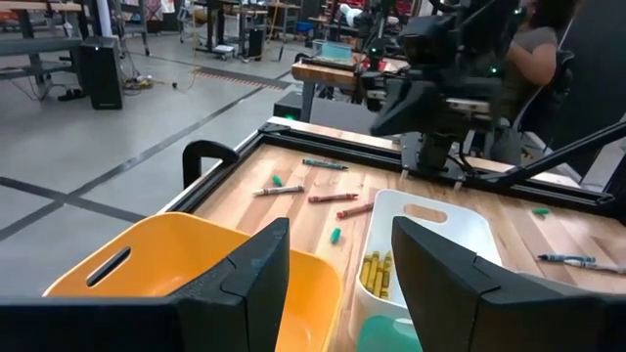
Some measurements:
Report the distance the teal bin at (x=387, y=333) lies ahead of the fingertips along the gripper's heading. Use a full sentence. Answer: The forward distance from the fingertips along the approach axis to the teal bin at (x=387, y=333) is 0.107 metres.
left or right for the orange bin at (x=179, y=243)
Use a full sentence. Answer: The lateral correction needed for the orange bin at (x=179, y=243) is to the left.
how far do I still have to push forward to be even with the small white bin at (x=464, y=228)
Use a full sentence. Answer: The small white bin at (x=464, y=228) lies ahead of the gripper tips, along the gripper axis, by 0.266 metres.
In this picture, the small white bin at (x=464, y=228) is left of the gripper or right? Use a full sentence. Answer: With respect to the fingers, the small white bin at (x=464, y=228) is located on the right.
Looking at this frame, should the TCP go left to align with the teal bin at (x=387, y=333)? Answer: no
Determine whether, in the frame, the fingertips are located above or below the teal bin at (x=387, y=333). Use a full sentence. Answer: In the frame, the fingertips are above the teal bin at (x=387, y=333).
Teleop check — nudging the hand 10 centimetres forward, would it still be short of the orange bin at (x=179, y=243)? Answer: yes
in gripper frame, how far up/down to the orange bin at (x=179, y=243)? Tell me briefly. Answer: It's 0.120 metres down in the gripper's frame.
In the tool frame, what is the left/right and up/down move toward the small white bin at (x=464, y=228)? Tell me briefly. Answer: Go 0.182 metres right and 0.145 metres down.
